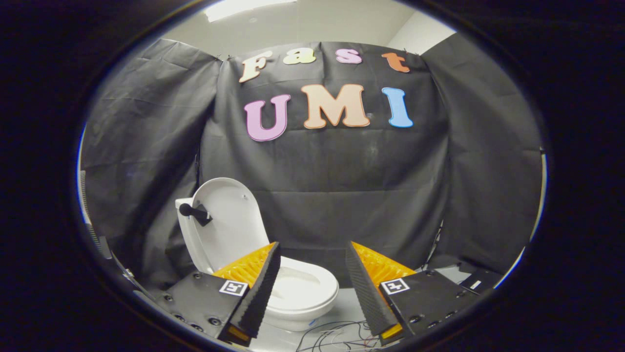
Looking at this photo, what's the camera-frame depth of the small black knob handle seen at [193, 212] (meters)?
0.358m
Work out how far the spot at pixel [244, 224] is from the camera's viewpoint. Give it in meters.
0.599m
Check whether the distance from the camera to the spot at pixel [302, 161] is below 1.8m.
Yes
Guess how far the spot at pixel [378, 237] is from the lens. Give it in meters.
0.758m
